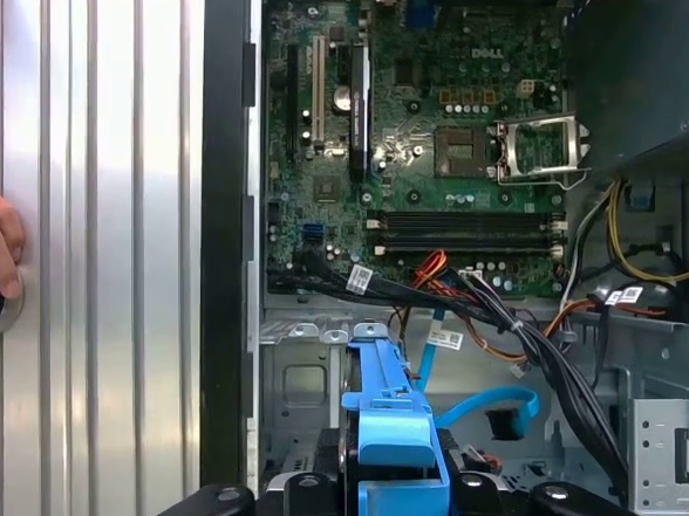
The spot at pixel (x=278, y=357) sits 38.9 centimetres from the camera.
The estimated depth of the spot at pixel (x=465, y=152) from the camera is 38.4 centimetres.
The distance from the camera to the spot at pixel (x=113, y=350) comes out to 39.5 centimetres.
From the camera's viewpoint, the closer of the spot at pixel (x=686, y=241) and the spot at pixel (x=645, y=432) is the spot at pixel (x=645, y=432).
